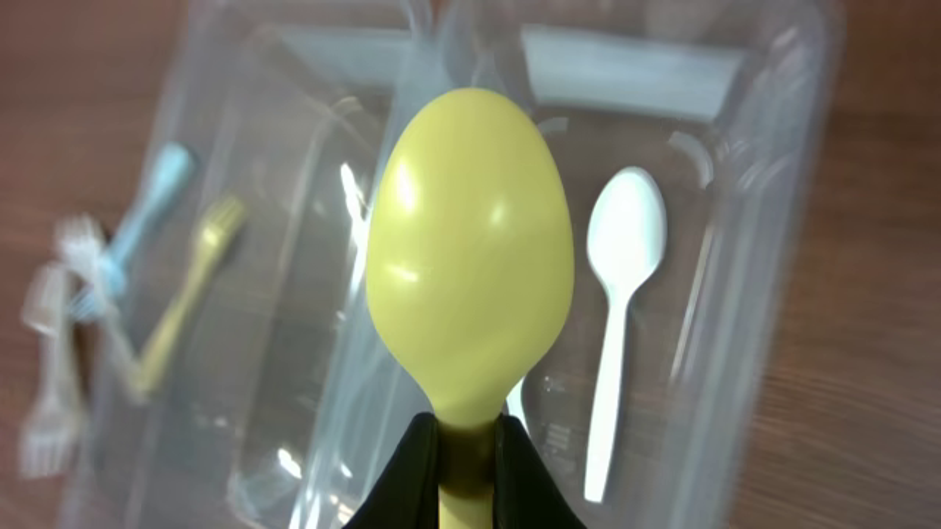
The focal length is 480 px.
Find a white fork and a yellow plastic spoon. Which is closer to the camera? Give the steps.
White fork: pixel (53, 423), depth ≈ 37.7 cm
Yellow plastic spoon: pixel (472, 256), depth ≈ 8.1 cm
Comparison: 8.1 < 37.7
Closer: yellow plastic spoon
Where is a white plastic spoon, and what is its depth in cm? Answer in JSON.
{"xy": [628, 215], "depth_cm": 24.9}
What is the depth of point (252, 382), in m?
0.319
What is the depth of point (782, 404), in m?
0.222
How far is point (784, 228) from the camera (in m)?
0.230
